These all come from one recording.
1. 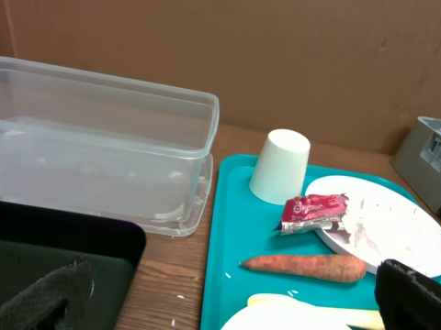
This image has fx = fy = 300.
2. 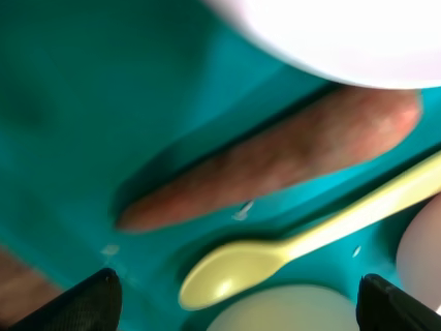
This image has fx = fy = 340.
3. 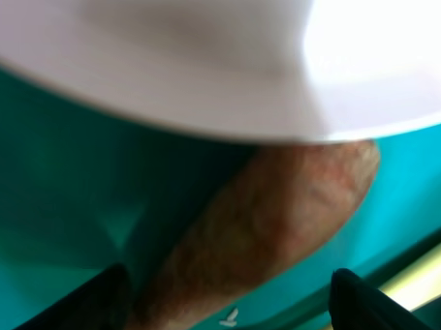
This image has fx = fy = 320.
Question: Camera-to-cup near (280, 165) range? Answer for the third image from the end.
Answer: Approx. 37.7 centimetres.

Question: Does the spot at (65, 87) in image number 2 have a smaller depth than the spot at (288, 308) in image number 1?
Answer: Yes.

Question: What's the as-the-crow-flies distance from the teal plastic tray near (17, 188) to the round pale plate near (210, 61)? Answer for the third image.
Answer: Approx. 6.4 centimetres.

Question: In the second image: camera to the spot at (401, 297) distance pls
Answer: Approx. 7.4 centimetres.

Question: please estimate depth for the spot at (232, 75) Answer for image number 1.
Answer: Approx. 57.0 centimetres.

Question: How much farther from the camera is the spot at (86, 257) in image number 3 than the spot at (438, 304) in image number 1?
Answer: 3.6 centimetres.

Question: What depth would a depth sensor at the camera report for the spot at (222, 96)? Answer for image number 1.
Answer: Approx. 59.4 centimetres.

